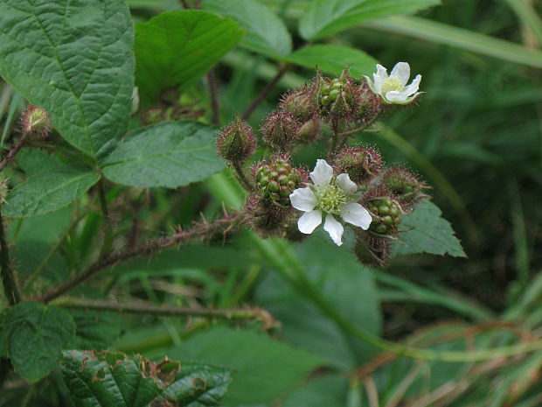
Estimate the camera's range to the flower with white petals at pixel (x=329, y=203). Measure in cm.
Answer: 22.7 cm
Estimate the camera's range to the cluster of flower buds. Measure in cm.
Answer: 22.5 cm
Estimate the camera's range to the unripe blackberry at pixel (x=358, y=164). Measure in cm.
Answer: 22.9 cm
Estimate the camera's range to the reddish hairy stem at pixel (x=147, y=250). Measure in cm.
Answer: 25.4 cm
